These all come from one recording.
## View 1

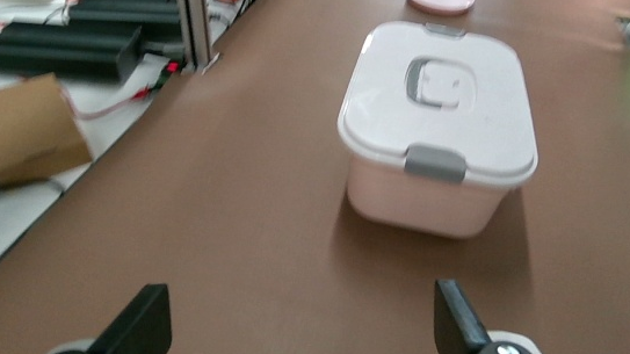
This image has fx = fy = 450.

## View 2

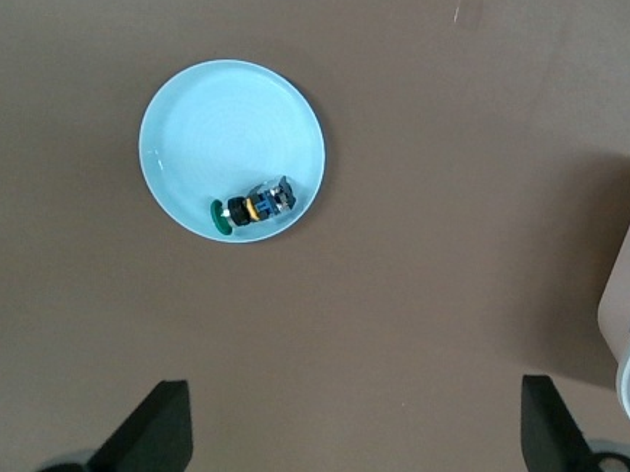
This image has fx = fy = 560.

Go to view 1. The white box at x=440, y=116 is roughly 0.23 m across.
